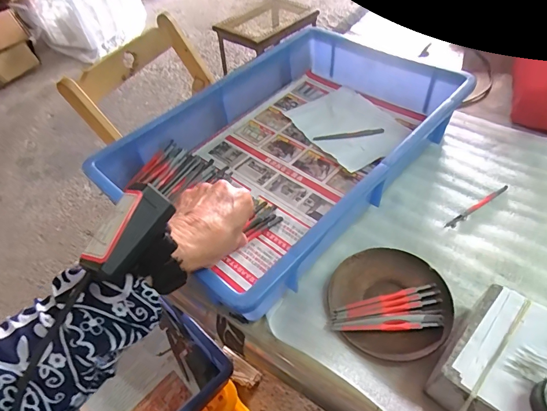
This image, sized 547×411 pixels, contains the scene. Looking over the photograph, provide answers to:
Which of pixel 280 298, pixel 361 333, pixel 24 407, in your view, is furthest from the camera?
pixel 280 298

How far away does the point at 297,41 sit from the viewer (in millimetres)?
607

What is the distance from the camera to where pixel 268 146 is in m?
0.542

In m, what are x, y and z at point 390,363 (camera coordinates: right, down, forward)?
(0.105, 0.142, 0.332)

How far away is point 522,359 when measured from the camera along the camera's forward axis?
275mm

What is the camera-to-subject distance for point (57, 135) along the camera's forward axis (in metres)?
1.471

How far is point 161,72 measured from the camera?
1.762m

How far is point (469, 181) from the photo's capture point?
466 millimetres

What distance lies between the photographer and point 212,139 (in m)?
0.553

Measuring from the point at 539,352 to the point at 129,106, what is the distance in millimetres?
1683

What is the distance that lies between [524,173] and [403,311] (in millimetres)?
262

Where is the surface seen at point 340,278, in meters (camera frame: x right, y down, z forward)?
(0.070, 0.075, 0.382)

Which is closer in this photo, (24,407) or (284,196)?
(24,407)

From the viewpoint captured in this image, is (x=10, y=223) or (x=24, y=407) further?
(x=10, y=223)

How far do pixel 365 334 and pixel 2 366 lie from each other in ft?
0.924

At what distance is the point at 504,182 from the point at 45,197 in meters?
1.327

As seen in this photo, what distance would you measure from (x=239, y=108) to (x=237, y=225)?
0.292 metres

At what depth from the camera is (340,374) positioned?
12.30 inches

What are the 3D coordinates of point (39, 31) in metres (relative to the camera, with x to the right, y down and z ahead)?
(-1.148, -0.851, 1.810)

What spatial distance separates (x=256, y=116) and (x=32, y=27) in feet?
5.943

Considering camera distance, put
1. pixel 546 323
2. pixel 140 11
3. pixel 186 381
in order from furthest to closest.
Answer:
pixel 140 11 > pixel 186 381 > pixel 546 323

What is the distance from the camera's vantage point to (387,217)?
0.438 metres

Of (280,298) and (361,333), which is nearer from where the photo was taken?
(361,333)
